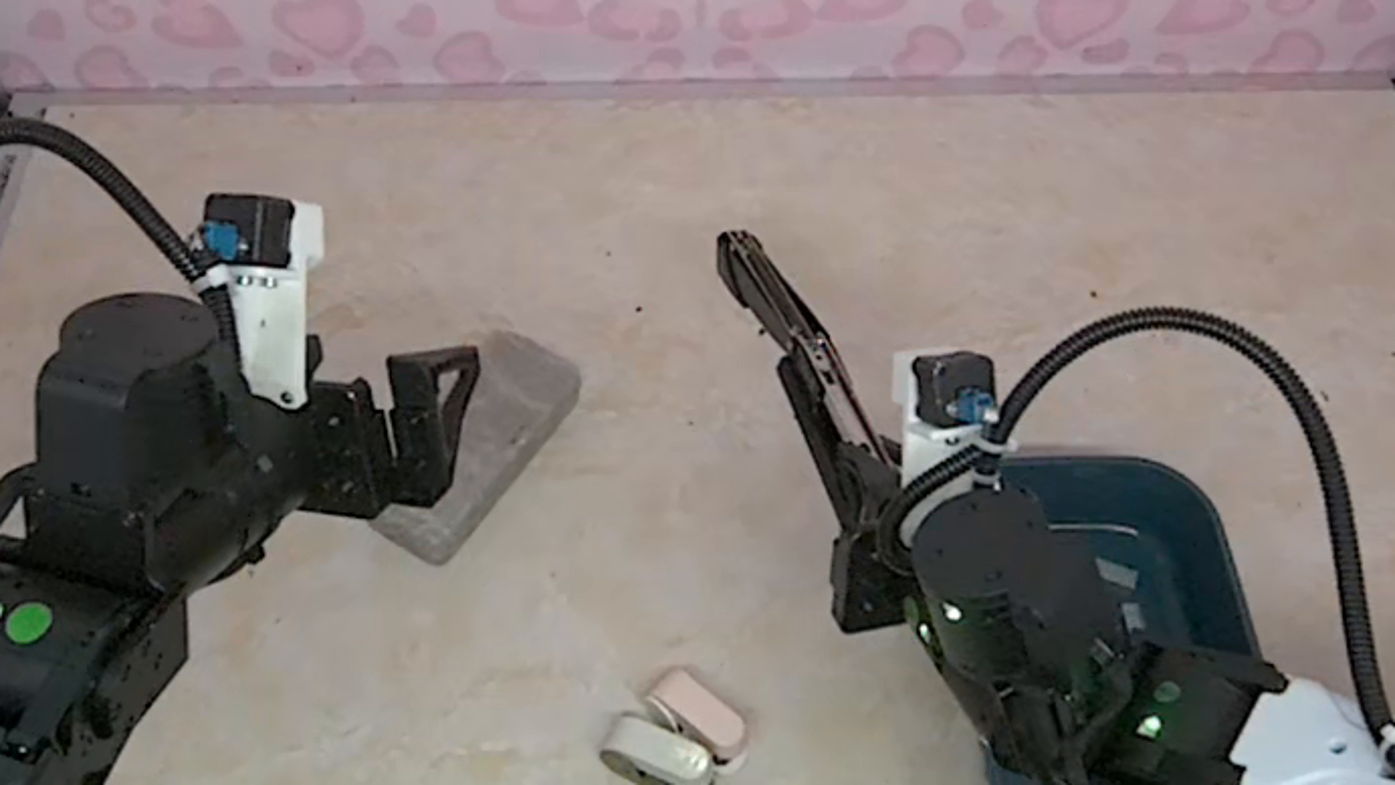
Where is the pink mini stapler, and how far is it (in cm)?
(691, 705), 87.7 cm
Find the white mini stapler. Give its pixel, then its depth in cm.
(647, 753), 86.0 cm
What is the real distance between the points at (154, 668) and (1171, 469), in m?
0.642
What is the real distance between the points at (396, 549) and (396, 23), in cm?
45.0
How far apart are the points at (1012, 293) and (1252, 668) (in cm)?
51.9
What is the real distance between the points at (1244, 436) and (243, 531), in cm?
71.2
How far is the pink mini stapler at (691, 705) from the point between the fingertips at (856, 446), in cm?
18.9
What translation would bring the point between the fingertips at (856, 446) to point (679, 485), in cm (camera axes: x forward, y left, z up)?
18.2, 9.0, -5.2
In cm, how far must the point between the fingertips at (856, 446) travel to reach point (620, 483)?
23.4
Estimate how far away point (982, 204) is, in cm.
116.7
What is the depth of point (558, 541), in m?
0.985
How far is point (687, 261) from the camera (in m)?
1.130
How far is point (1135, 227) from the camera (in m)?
1.156
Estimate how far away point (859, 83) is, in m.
1.256
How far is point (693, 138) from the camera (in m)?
1.210
